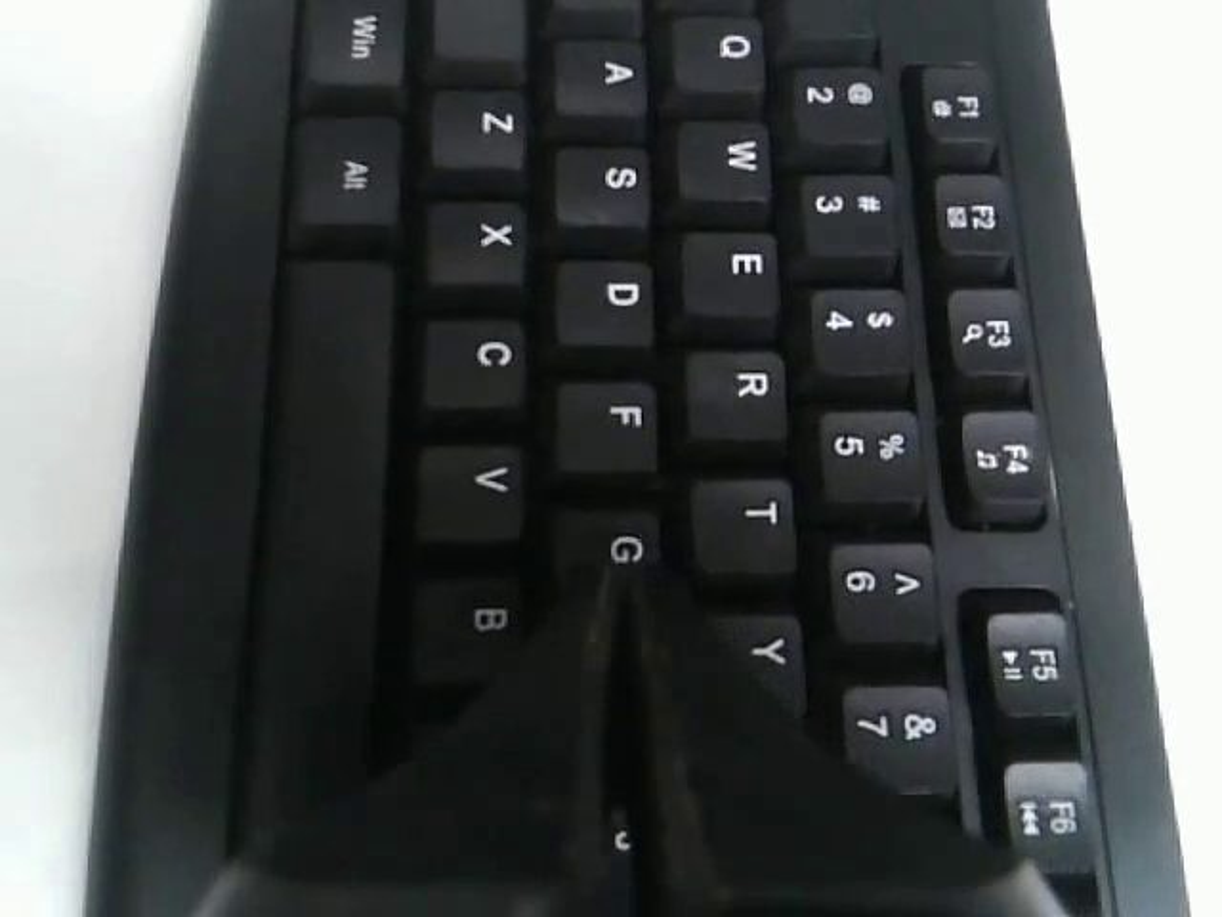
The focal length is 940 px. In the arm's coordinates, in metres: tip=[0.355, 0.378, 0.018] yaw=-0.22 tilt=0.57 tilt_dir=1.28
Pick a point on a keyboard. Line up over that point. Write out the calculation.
Keyboard: pixel (548, 291)
Going straight down, the gripper lands at: (618, 681)
Offset right in the picture ≈ -0.010 m
Offset up in the picture ≈ 0.056 m
Picture right, in the arm's axes = (cos(yaw), sin(yaw)) = (cos(-0.22), sin(-0.22)) = (0.976, -0.218)
Picture up, in the arm's axes = (-sin(yaw), cos(yaw)) = (0.218, 0.976)
Move = offset right × picture right + offset up × picture up = -0.010 × (0.976, -0.218) + 0.056 × (0.218, 0.976) = (0.002, 0.057) m
Target = tip + move = (0.355, 0.378) + (0.002, 0.057) = (0.357, 0.435) m
Length of the move = √(0.002² + 0.057²) = 0.057 m
Already lined up (within 0.02 m)? 0.057 ≥ 0.02, so no
